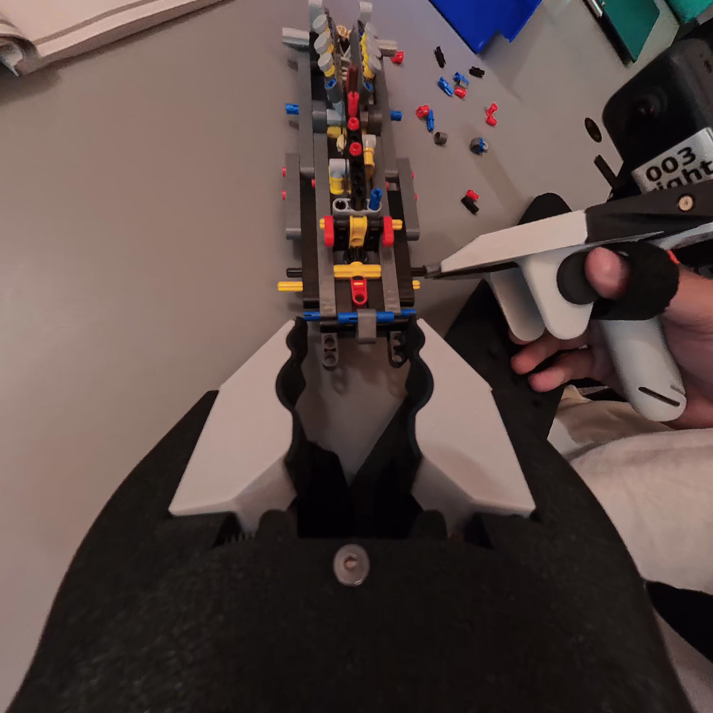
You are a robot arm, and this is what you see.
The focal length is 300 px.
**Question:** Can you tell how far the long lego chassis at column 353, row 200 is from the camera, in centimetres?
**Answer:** The long lego chassis at column 353, row 200 lies at roughly 14.0 centimetres from the camera.

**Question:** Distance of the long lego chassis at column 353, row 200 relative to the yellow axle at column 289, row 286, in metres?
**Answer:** The yellow axle at column 289, row 286 and the long lego chassis at column 353, row 200 are 0.050 metres apart.

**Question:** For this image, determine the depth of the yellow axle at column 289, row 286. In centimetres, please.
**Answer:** The camera is separated from the yellow axle at column 289, row 286 by 14.6 centimetres.

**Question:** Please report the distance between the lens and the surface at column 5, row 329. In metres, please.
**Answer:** From the viewpoint of this photo, the surface at column 5, row 329 is 0.114 metres away.

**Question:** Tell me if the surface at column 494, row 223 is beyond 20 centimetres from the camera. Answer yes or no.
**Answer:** Yes

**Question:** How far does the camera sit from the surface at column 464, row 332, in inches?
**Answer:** The surface at column 464, row 332 is at a depth of 7.8 inches.

